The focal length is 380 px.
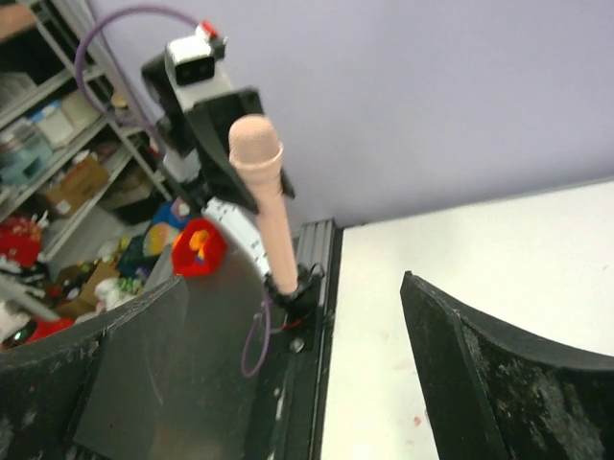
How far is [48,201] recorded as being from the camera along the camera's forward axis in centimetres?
200.9

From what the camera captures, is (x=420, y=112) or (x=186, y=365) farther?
(x=186, y=365)

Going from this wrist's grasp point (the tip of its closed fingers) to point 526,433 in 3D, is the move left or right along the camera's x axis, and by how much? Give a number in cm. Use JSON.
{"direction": "right", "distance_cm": 4.4}

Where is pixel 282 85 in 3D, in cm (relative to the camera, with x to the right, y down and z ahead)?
(-5.7, -31.0, 79.4)

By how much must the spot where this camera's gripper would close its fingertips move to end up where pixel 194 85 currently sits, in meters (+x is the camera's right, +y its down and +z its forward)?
(-0.111, -0.168, 0.231)

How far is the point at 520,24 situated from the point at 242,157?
626mm

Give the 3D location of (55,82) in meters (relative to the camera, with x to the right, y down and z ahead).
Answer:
(-1.474, -0.865, 2.156)

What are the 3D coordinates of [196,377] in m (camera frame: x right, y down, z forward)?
(-0.248, 0.317, 0.819)

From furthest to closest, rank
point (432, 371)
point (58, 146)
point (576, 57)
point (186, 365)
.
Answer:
point (58, 146) → point (186, 365) → point (576, 57) → point (432, 371)

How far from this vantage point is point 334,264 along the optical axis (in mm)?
922

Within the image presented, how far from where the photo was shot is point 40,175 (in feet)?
6.457

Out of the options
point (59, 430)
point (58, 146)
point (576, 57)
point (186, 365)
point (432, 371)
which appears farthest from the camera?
point (58, 146)

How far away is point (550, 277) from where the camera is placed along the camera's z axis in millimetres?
686

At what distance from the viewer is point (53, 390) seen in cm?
7.0

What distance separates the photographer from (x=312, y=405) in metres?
0.679

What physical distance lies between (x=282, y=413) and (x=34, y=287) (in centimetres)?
172.0

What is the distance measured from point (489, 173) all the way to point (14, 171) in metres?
2.158

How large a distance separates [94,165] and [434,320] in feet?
8.395

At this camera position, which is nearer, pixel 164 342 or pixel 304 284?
pixel 164 342

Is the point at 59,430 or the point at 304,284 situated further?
the point at 304,284

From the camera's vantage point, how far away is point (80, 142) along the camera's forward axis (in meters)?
2.214

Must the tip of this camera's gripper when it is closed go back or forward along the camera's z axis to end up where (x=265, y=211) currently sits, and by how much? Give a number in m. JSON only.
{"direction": "forward", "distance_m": 0.232}

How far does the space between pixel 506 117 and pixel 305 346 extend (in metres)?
0.633

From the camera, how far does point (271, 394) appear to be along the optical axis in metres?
0.722

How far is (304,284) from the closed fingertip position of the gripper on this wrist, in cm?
59.8

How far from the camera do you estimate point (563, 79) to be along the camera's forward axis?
719 mm

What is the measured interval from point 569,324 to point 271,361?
1.793ft
